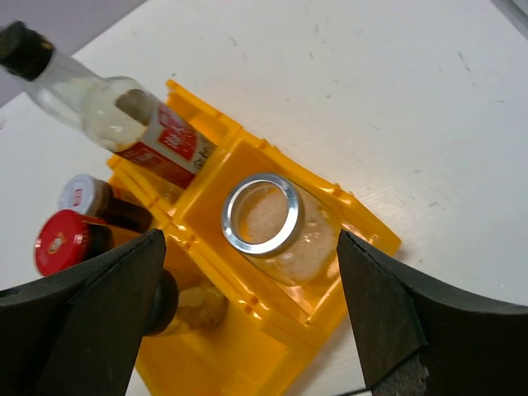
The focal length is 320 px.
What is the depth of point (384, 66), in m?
0.366
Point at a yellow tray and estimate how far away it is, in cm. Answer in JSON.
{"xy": [277, 325], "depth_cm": 26.2}
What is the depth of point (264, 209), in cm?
25.7
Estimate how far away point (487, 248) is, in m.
0.276
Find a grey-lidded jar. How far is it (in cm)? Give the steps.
Pixel: (275, 223)
Opposite edges: (259, 268), (311, 194)
Size in the image = √((311 - 259)² + (268 - 194)²) = 90 px
Actual size ≈ 7.6 cm
Distance from the camera = focal length × actual size / size in the image = 320 × 7.6 / 90 = 27.0 cm
